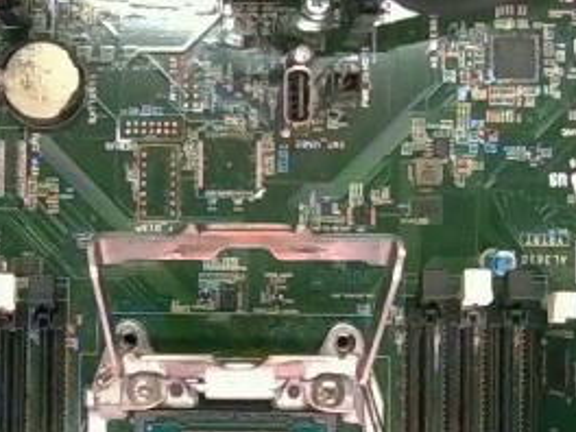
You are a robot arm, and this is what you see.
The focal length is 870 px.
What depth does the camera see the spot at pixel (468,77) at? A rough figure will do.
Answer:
~23 cm.
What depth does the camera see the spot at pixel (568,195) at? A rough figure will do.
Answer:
~23 cm.
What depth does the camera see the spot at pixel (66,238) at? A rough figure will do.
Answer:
~22 cm.
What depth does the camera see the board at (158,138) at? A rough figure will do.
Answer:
~23 cm.
